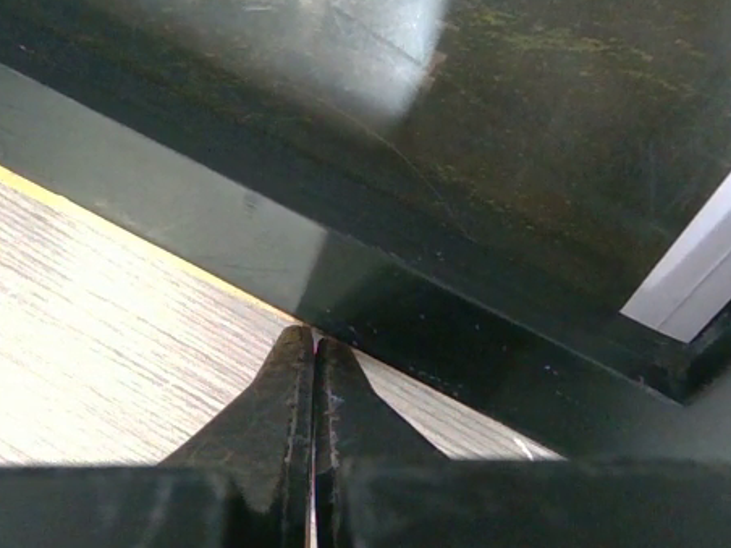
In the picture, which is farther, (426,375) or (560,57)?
(426,375)

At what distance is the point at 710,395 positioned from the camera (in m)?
0.11

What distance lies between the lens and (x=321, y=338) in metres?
0.14

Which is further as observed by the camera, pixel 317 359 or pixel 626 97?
pixel 317 359

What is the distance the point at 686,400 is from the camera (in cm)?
11.3

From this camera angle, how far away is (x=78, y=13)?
121 millimetres

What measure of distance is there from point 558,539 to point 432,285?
83 millimetres

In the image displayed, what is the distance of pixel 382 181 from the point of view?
12.1cm

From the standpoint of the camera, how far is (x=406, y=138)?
0.375 ft

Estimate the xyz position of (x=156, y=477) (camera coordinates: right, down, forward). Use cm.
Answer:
(-1.0, 1.0, 3.4)

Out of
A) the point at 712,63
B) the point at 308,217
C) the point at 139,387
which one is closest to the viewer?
the point at 712,63

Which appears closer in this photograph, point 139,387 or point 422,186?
point 422,186

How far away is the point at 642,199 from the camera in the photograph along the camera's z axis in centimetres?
10.7

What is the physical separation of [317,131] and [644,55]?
0.05 meters

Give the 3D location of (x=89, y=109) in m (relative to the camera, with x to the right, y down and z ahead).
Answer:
(-0.048, -0.029, 0.118)

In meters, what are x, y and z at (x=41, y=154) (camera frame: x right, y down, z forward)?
(-0.062, -0.023, 0.130)

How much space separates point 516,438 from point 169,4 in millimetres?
106

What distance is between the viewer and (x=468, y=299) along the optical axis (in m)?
0.12

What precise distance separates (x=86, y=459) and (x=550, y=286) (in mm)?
176

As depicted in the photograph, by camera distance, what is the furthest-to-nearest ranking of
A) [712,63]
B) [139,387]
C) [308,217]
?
[139,387] → [308,217] → [712,63]

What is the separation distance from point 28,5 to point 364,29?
0.07 m

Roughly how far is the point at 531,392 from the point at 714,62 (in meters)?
0.06

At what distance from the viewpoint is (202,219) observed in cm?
12.5
